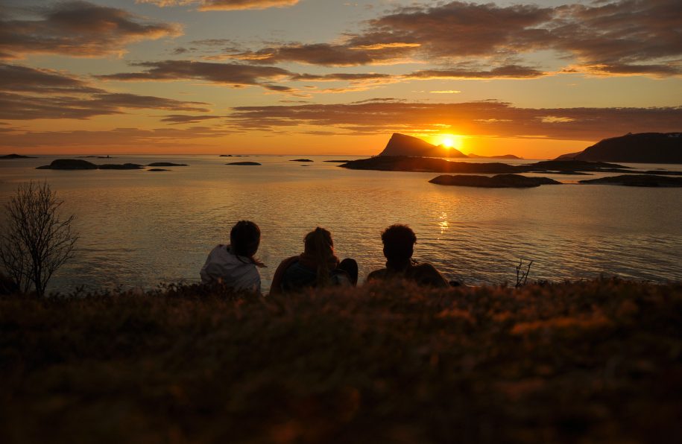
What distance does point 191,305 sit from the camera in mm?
5484

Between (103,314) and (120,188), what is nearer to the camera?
(103,314)

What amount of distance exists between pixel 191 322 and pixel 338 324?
1533mm

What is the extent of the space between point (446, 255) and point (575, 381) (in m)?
24.7

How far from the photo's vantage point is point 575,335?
3.19 m

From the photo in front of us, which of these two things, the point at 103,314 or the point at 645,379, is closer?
the point at 645,379

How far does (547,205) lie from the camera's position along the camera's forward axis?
6066 centimetres

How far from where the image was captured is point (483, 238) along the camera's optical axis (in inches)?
1310

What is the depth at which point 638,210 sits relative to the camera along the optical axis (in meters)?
54.4

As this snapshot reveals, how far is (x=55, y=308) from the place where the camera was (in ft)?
17.9

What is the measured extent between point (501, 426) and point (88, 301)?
573 centimetres

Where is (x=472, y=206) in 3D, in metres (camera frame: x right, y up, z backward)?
(17.13, 2.00, -57.62)

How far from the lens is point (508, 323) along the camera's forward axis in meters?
3.81

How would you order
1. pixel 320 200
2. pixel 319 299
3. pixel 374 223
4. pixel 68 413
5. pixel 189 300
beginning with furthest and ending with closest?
pixel 320 200 → pixel 374 223 → pixel 189 300 → pixel 319 299 → pixel 68 413

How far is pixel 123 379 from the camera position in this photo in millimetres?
2709

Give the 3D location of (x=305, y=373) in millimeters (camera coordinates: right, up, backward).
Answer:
(-220, -934, -2717)

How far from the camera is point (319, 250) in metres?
7.09

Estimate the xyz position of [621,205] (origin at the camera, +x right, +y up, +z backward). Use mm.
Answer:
(37952, 2170, -59750)

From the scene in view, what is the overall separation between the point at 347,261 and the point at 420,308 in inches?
153

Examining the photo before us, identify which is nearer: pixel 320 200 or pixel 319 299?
pixel 319 299

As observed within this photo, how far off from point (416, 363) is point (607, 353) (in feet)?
4.11

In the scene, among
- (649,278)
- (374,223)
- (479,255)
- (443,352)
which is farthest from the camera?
(374,223)

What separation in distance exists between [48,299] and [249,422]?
544cm
